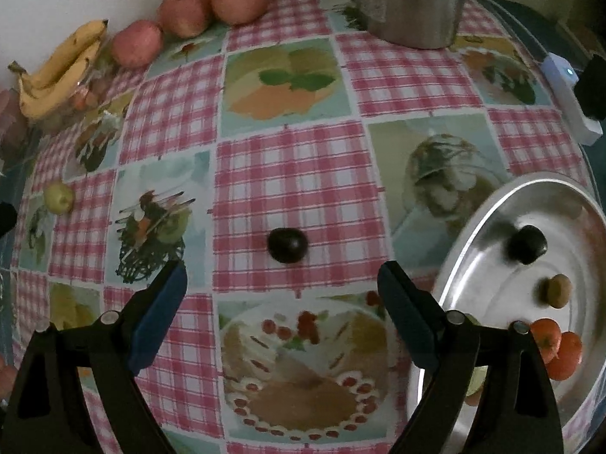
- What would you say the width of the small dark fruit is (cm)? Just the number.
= 2.6
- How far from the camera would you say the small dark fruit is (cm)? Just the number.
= 15.5
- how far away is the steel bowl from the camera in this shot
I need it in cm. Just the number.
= 11.9
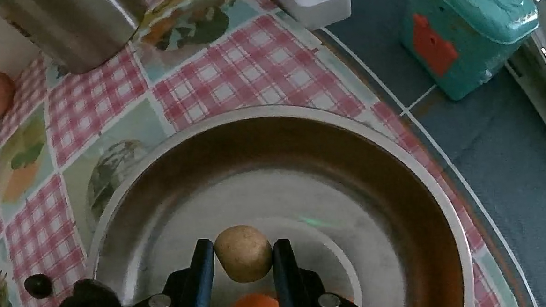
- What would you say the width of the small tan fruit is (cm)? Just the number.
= 2.3
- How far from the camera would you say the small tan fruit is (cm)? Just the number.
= 11.5
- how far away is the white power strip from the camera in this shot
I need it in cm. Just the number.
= 18.9
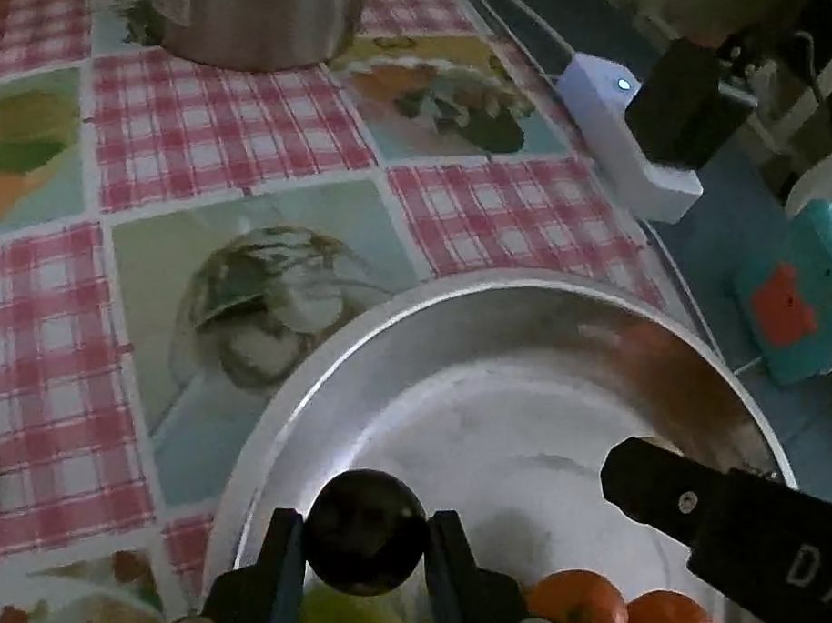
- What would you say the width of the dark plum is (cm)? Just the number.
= 2.6
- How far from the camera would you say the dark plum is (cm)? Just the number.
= 11.4
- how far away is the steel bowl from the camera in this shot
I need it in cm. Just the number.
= 18.2
